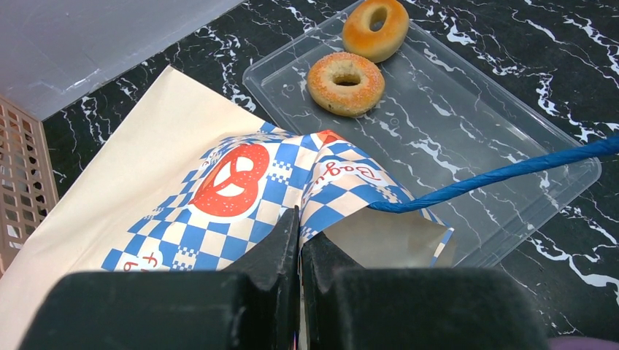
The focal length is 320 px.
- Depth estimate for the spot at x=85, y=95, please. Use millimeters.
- It's roughly 484 mm from the lens.
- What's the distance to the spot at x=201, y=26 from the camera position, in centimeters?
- The depth is 52 cm.
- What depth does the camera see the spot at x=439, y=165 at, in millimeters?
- 367 mm, roughly.
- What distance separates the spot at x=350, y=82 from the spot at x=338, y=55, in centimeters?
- The distance is about 4 cm.
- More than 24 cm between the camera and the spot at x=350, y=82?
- Yes.
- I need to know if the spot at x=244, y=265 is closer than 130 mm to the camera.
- Yes.
